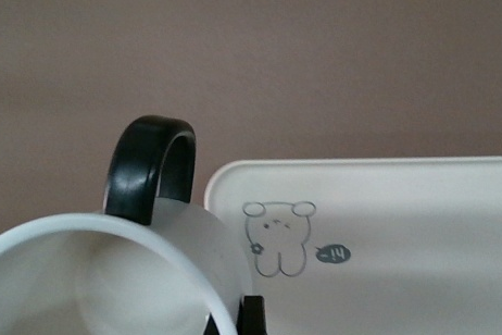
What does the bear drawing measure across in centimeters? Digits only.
5.0

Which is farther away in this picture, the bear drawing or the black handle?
bear drawing

